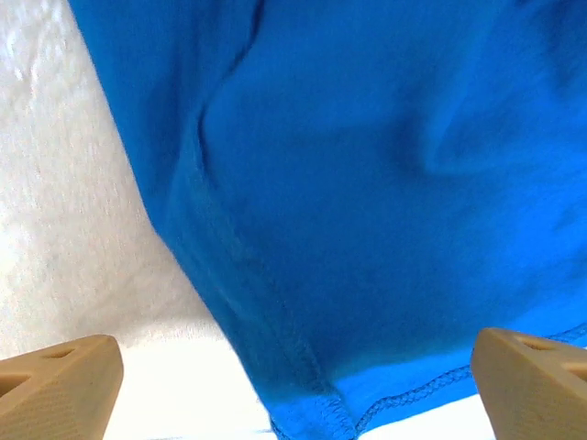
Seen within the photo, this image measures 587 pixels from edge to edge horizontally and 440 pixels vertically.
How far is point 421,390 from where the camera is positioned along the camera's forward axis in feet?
0.409

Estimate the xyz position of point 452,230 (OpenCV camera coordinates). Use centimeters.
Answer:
(4.8, 0.4, 10.5)

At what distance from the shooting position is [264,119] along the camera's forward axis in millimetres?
90

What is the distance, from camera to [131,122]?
8.7 cm

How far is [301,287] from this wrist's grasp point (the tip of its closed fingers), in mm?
19

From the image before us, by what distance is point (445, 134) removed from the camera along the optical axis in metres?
0.096

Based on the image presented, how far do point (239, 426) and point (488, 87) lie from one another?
132mm

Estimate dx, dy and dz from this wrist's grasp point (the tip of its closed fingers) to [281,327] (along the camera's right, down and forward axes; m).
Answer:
(-0.003, -0.001, 0.013)

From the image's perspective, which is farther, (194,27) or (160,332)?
(160,332)

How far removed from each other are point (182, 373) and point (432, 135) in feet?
0.341

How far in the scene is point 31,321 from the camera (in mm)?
104

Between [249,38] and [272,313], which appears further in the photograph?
[272,313]

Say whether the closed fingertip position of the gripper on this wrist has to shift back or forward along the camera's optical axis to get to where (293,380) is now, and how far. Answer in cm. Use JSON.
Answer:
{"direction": "forward", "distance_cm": 1.9}

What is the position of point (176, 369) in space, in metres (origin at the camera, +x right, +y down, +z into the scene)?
(-0.036, 0.049, 0.113)

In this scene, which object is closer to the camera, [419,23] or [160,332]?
[419,23]

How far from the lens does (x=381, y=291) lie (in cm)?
10.9

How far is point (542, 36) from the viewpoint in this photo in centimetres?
9.1

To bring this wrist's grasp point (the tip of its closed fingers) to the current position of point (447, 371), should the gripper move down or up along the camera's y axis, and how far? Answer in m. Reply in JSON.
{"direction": "down", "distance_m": 0.019}

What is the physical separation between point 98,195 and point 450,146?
0.096 meters

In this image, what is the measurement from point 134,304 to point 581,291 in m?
0.140

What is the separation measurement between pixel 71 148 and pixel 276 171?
0.053 meters

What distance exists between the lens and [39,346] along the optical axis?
10.7cm

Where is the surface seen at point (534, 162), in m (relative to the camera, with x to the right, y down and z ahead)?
(0.069, -0.016, 0.100)

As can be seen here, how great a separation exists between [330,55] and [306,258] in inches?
2.15

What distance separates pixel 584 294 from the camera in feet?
0.376
